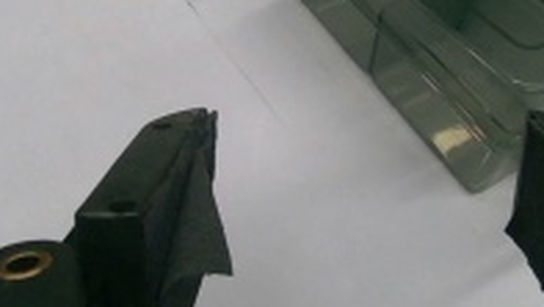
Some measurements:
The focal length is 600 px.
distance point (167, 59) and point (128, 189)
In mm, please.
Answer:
171 millimeters
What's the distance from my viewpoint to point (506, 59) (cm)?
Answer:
17.7 centimeters
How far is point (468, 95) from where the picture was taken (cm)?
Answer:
18.3 centimeters
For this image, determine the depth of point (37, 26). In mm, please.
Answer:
249 millimeters
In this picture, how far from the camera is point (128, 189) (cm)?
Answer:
7.7 centimeters
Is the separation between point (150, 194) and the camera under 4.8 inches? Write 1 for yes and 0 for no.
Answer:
1
